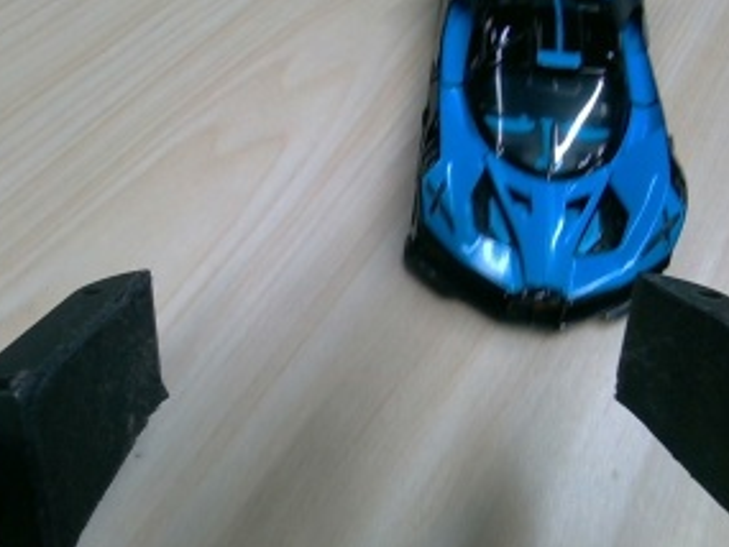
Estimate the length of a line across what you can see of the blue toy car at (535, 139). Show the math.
Actual size ≈ 6.4 cm
Edges: (423, 139), (668, 139)
Size in pixels = 668 − 423 = 245 px
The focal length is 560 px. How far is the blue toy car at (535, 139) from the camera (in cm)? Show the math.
Distance from the camera = focal length × actual size / size in pixels = 560 × 6.4 / 245 = 14.6 cm
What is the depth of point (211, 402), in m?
0.136
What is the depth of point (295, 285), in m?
0.152
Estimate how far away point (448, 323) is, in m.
0.145
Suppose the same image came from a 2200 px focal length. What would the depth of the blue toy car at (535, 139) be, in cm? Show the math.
Distance from the camera = focal length × actual size / size in pixels = 2200 × 6.4 / 245 = 57.5 cm
